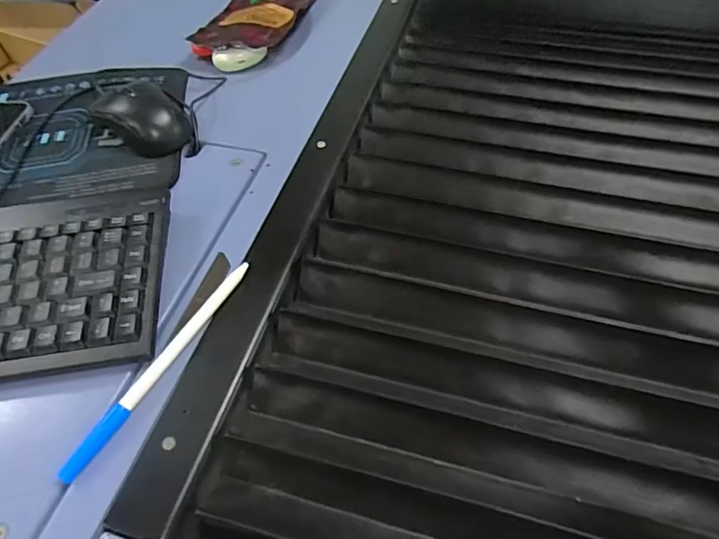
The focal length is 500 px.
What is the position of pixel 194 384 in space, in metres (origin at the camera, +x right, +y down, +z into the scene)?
(-0.104, 0.072, 0.315)

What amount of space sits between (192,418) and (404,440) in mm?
131

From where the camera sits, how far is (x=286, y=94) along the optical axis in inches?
19.87

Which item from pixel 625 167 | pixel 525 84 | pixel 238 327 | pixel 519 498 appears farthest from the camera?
pixel 525 84

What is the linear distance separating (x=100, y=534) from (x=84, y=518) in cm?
1.4

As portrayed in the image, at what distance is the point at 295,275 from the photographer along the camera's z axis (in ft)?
1.232

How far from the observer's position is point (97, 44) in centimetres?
59.4

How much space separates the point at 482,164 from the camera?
1.433 feet

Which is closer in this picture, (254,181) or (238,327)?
(238,327)

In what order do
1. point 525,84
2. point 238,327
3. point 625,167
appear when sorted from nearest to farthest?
1. point 238,327
2. point 625,167
3. point 525,84

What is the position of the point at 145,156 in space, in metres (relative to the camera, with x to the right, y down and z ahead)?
(-0.195, -0.103, 0.453)

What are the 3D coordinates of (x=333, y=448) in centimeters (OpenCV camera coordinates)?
(-1.6, 10.8, 30.1)

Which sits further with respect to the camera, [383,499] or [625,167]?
[625,167]

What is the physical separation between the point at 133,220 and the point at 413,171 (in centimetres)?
22.9

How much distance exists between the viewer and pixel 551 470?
0.973 ft

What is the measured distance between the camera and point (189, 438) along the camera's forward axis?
0.299 meters

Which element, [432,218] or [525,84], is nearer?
[432,218]

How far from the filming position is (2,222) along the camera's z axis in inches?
14.71

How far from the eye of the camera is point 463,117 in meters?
0.471

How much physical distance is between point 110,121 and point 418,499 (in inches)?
16.42

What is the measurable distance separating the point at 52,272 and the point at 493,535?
331mm

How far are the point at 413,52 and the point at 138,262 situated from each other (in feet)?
1.202

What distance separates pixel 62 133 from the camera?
0.478m
